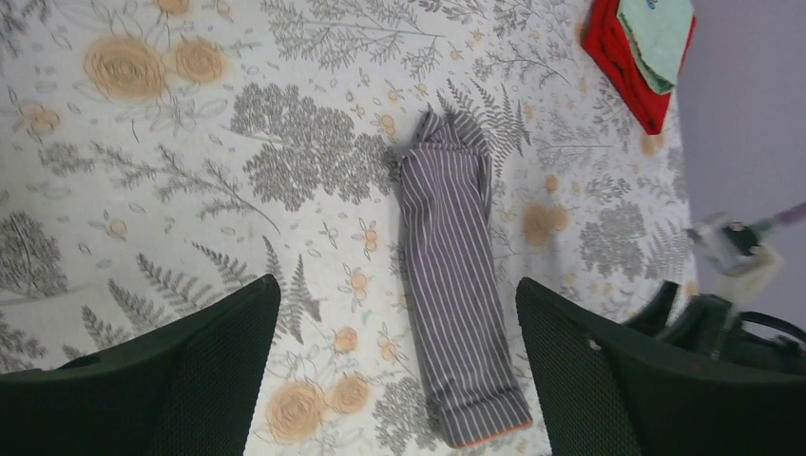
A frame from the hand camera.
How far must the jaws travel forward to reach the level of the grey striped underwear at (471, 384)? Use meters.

0.04 m

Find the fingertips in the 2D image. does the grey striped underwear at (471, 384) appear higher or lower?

lower

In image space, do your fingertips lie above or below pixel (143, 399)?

above

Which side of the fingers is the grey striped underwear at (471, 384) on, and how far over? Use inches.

2 in right

